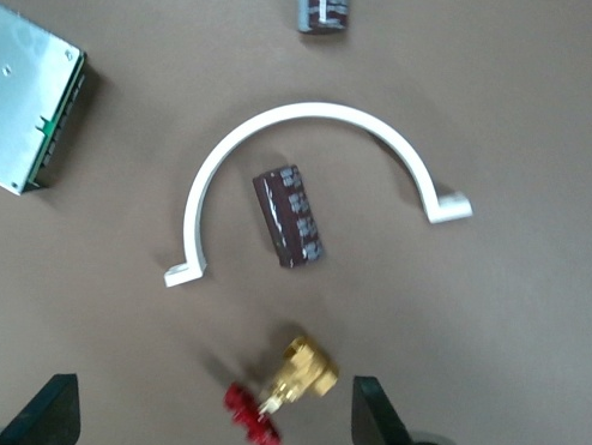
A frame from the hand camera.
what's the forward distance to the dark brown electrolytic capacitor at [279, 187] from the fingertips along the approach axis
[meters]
~0.127 meters.
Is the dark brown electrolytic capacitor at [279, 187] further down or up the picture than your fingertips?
Up.
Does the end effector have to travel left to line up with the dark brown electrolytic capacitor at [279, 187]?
No.
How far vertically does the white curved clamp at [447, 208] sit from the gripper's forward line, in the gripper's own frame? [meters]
0.063 meters up.
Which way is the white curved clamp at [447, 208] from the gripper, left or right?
Right.
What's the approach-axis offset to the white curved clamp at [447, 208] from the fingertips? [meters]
~0.122 meters.
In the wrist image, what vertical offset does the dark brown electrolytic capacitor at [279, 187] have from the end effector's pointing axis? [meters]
0.075 meters up.
